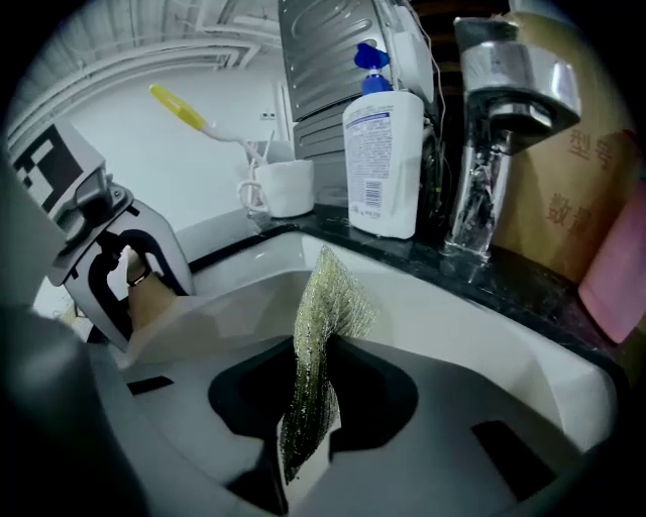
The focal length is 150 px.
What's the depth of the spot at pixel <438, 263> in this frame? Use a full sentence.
The spot at pixel <438, 263> lies at roughly 11.3 cm from the camera.
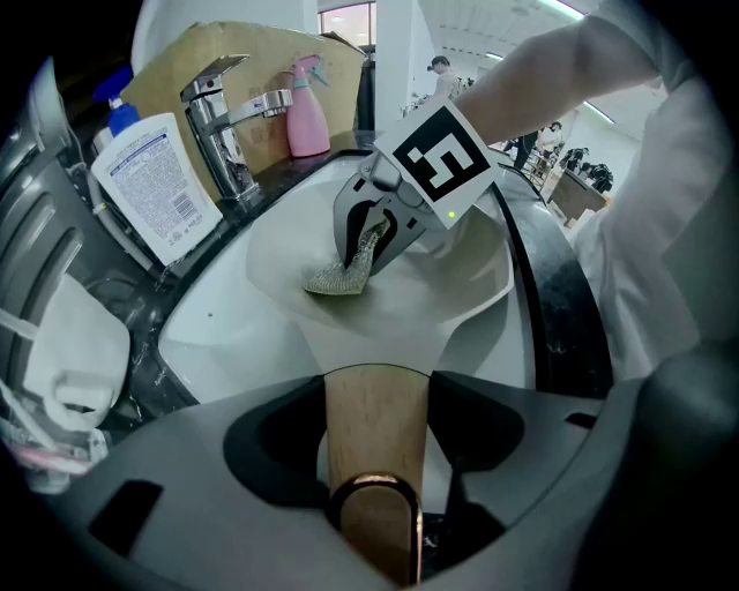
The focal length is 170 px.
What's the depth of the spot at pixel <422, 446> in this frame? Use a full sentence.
The spot at pixel <422, 446> lies at roughly 6.3 cm from the camera.
